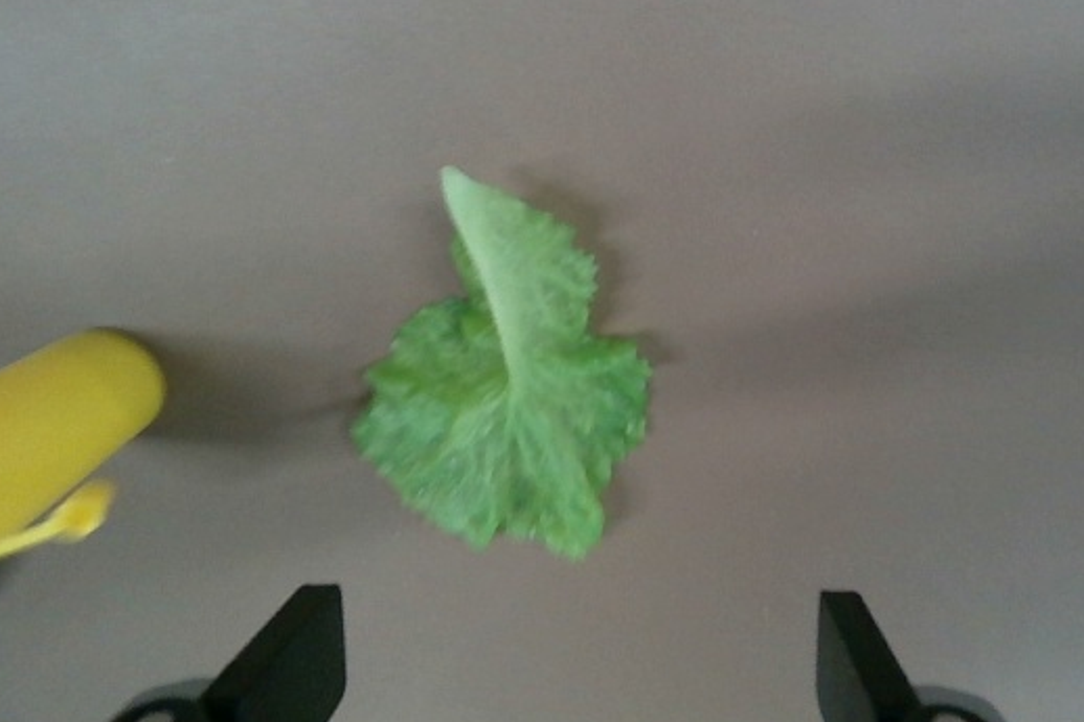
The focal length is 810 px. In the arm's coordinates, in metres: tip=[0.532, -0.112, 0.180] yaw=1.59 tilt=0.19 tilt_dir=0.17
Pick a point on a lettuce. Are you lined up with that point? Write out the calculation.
Lettuce: pixel (505, 386)
Going straight down, the gripper lands at: (597, 337)
Error right in the image ≈ -0.036 m
Error up in the image ≈ -0.015 m
Image right, in the arm's axes = (cos(yaw), sin(yaw)) = (cos(1.59), sin(1.59)) = (-0.019, 1.000)
Image up, in the arm's axes = (-sin(yaw), cos(yaw)) = (-1.000, -0.019)
Move = error right × image right + error up × image up = -0.036 × (-0.019, 1.000) + (-0.015) × (-1.000, -0.019) = (0.016, -0.036) m
New position = tip + move = (0.532, -0.112) + (0.016, -0.036) = (0.548, -0.148) m
Length of the move = √(0.016² + (-0.036)²) = 0.039 m
Lined up (within 0.02 m)? 0.039 ≥ 0.02, so no
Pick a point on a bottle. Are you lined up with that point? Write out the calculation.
Bottle: pixel (51, 427)
Going straight down, the gripper lands at: (597, 337)
Error right in the image ≈ -0.182 m
Error up in the image ≈ -0.009 m
Image right, in the arm's axes = (cos(yaw), sin(yaw)) = (cos(1.59), sin(1.59)) = (-0.019, 1.000)
Image up, in the arm's axes = (-sin(yaw), cos(yaw)) = (-1.000, -0.019)
Move = error right × image right + error up × image up = -0.182 × (-0.019, 1.000) + (-0.009) × (-1.000, -0.019) = (0.012, -0.182) m
New position = tip + move = (0.532, -0.112) + (0.012, -0.182) = (0.544, -0.294) m
Length of the move = √(0.012² + (-0.182)²) = 0.182 m
Lined up (within 0.02 m)? 0.182 ≥ 0.02, so no
